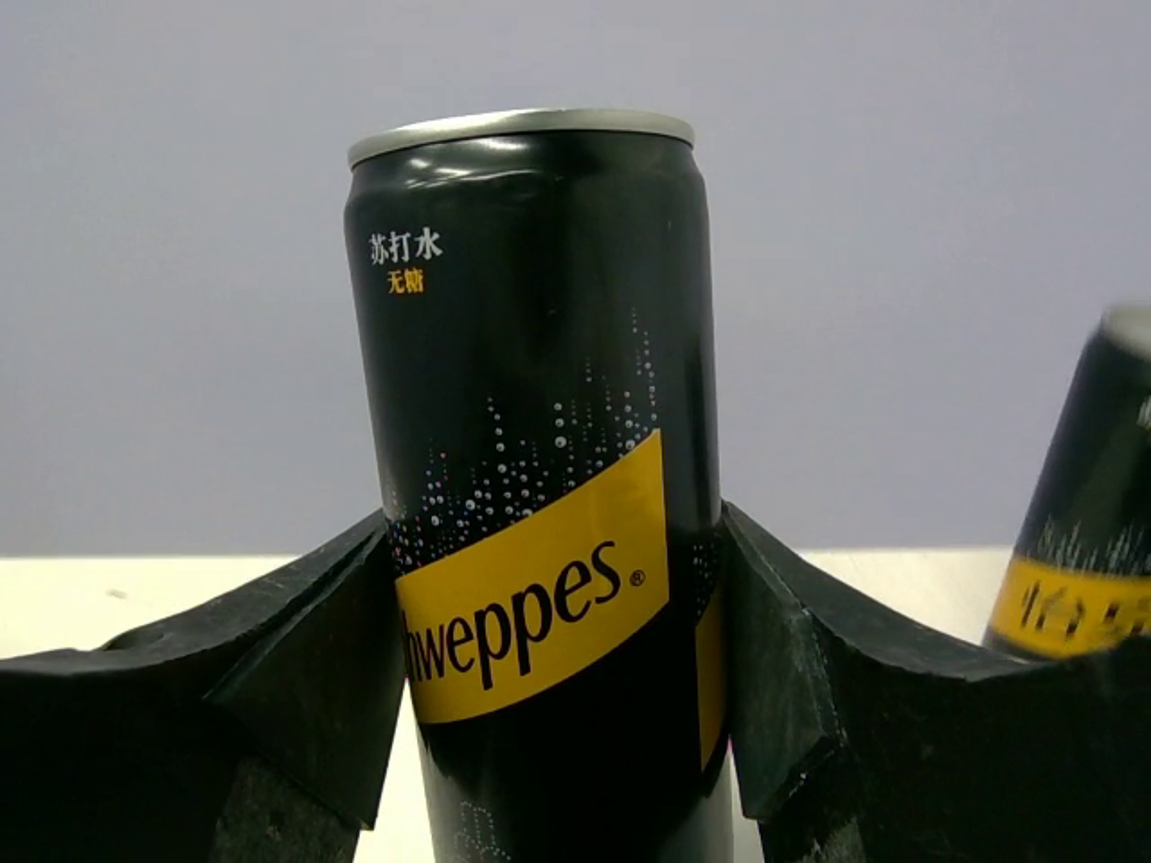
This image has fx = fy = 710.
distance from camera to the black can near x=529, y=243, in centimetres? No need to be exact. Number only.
9
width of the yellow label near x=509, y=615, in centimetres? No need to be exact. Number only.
2
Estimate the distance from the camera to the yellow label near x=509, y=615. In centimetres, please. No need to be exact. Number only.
10
